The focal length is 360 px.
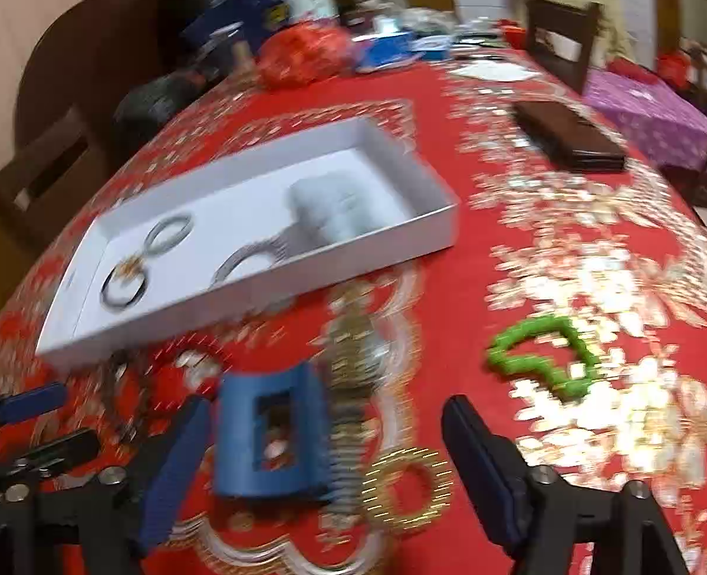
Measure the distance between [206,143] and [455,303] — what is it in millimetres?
503

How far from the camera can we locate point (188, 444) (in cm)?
8.8

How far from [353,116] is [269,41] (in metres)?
0.428

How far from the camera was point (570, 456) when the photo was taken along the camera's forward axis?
5.43 inches

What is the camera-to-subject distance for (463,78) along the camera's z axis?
0.553 meters

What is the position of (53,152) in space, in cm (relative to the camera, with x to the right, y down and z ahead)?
(-81.9, -39.5, 70.3)

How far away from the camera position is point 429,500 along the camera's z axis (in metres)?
0.139

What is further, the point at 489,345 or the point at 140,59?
the point at 140,59

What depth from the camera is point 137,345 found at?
230 millimetres

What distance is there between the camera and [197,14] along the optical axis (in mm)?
985

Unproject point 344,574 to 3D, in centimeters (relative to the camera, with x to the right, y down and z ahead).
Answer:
(-0.1, 12.2, 12.0)

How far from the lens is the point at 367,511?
0.140 m

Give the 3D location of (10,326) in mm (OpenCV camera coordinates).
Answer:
(-429, 42, 303)

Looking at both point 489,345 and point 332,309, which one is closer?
point 489,345

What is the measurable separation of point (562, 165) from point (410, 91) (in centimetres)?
31.1

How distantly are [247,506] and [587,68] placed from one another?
0.838 m

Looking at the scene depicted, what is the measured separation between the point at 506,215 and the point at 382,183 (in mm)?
116

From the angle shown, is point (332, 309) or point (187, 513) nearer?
point (187, 513)

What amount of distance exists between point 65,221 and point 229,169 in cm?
72.7

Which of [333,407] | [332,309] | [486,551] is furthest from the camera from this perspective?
[332,309]

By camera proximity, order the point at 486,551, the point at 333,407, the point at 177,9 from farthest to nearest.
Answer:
the point at 177,9
the point at 333,407
the point at 486,551

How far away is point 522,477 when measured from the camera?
0.071 meters

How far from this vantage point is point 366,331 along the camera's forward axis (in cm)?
19.6
